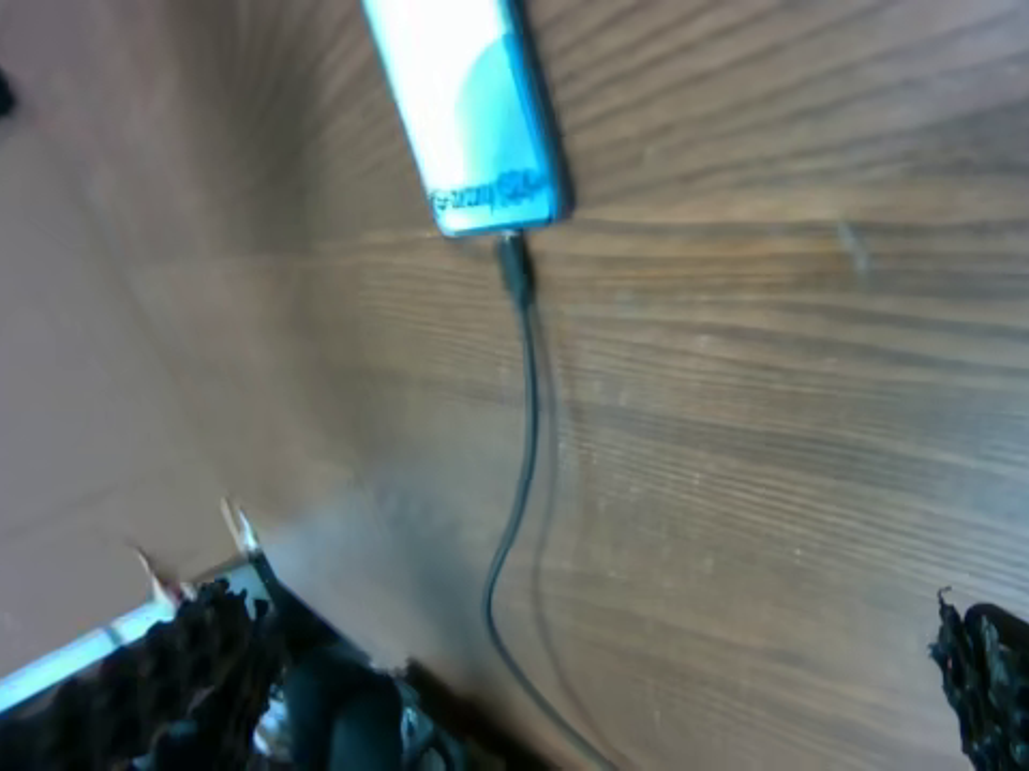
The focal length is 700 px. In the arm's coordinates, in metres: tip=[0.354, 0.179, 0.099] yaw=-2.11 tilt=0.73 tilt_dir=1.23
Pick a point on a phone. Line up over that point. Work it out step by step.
Phone: pixel (464, 112)
Going straight down, the gripper lands at: (927, 343)
Offset right in the picture ≈ -0.162 m
Offset up in the picture ≈ 0.033 m
Picture right, in the arm's axes = (cos(yaw), sin(yaw)) = (cos(-2.11), sin(-2.11)) = (-0.513, -0.858)
Picture up, in the arm's axes = (-sin(yaw), cos(yaw)) = (0.858, -0.513)
Move = offset right * picture right + offset up * picture up = -0.162 * (-0.513, -0.858) + 0.033 * (0.858, -0.513) = (0.111, 0.122) m
New position = tip + move = (0.354, 0.179) + (0.111, 0.122) = (0.465, 0.301) m
Length of the move = sqrt(0.111^2 + 0.122^2) = 0.165 m
Lined up already (within 0.02 m)? 0.165 >= 0.02, so no
